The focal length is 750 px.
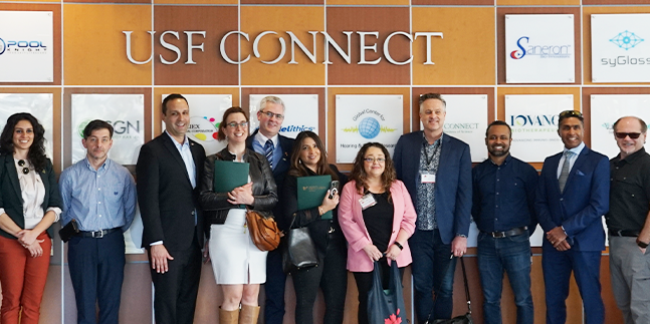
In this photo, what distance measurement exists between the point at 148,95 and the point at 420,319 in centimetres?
269

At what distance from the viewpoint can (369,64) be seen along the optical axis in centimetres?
599

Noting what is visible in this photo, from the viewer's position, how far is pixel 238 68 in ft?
19.1

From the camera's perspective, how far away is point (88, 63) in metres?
5.58

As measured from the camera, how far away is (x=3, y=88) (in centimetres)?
542

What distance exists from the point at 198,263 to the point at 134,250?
2.09 ft

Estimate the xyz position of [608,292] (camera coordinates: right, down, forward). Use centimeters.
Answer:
(224, 104, 619)

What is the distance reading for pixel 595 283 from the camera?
5.55 metres

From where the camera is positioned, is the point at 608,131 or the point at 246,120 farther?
the point at 608,131

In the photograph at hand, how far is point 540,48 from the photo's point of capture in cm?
618

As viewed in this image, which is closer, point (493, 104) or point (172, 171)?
point (172, 171)

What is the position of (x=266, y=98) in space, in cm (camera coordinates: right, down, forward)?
(-43, -46, 545)

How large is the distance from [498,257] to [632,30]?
218 cm

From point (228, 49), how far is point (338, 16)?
35.8 inches

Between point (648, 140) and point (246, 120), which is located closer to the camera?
point (246, 120)

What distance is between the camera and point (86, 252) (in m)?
5.06

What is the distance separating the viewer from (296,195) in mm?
5126

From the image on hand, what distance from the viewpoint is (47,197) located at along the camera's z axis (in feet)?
16.3

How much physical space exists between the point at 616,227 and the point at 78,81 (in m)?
4.04

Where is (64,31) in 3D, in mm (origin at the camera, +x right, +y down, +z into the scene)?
(-1975, -995, 5556)

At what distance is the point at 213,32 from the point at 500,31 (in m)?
2.29
